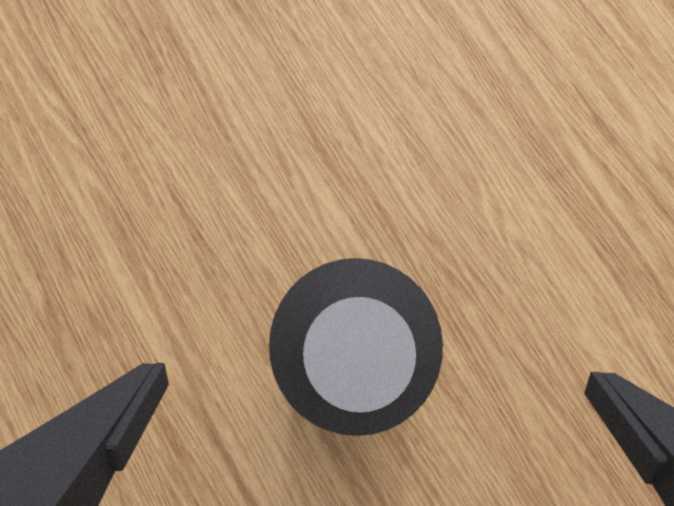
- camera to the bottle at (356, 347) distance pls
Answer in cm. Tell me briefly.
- Seen from the camera, the bottle at (356, 347) lies at a depth of 11.9 cm.
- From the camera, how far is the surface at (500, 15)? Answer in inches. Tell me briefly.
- The surface at (500, 15) has a depth from the camera of 11.1 in.
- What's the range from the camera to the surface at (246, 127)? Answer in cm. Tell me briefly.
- The distance between the lens and the surface at (246, 127) is 27.4 cm.
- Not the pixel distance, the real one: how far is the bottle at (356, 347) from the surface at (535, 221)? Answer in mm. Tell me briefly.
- Measured point to point, the bottle at (356, 347) and the surface at (535, 221) are 187 mm apart.
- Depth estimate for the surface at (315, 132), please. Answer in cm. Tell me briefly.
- The depth of the surface at (315, 132) is 27.2 cm.
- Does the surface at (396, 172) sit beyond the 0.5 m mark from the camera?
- Nope
